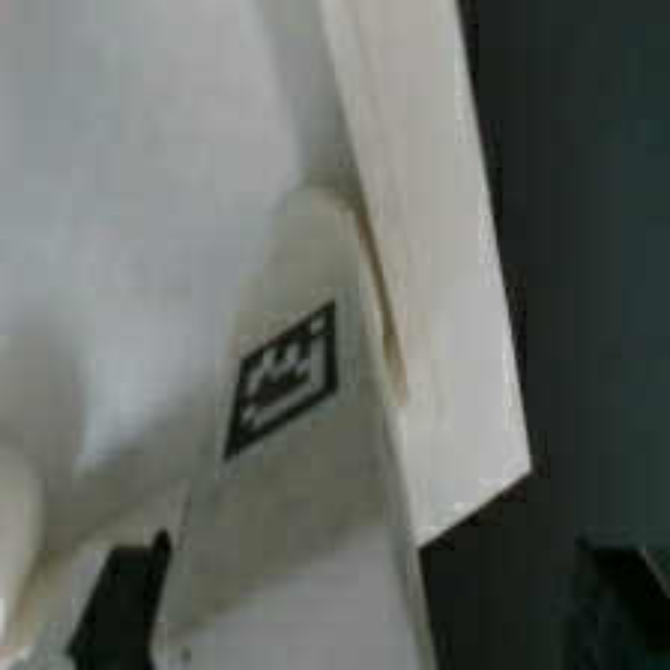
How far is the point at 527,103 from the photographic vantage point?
139 millimetres

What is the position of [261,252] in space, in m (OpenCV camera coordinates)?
(-0.023, -0.013, 0.138)

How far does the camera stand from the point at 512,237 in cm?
14.8

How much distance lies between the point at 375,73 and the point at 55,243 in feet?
0.323

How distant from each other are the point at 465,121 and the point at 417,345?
1.32 inches

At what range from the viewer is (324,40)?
12.9 centimetres

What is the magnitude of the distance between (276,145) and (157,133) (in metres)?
0.033

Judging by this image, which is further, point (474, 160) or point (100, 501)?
point (100, 501)

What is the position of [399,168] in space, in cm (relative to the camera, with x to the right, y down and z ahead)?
(1.4, -2.2, 11.2)

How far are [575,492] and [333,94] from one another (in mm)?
120

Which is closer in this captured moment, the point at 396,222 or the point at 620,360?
the point at 396,222

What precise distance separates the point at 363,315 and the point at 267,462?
28 millimetres

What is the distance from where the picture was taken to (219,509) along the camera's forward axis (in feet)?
0.231

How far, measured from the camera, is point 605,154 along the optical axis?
0.144 m

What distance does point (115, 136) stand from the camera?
13.2 cm

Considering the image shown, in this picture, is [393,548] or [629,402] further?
[629,402]

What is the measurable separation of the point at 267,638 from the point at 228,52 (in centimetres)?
9.6

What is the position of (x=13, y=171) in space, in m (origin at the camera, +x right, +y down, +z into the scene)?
(-0.092, -0.025, 0.133)

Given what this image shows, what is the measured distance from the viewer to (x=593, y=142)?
0.143 meters

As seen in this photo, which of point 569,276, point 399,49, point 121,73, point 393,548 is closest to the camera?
point 393,548

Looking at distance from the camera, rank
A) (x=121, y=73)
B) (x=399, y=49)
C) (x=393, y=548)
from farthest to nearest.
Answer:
(x=121, y=73), (x=399, y=49), (x=393, y=548)

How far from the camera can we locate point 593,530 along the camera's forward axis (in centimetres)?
17.8

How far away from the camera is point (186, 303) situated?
0.145 metres
